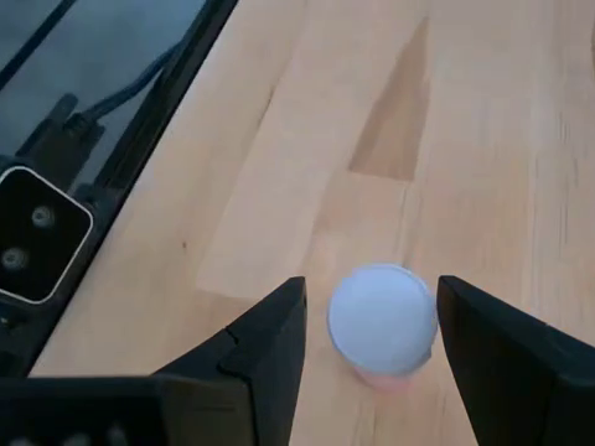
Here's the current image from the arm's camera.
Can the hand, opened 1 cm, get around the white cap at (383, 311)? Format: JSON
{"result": false}

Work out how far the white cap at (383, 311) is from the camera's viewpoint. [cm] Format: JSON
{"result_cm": 9.7}

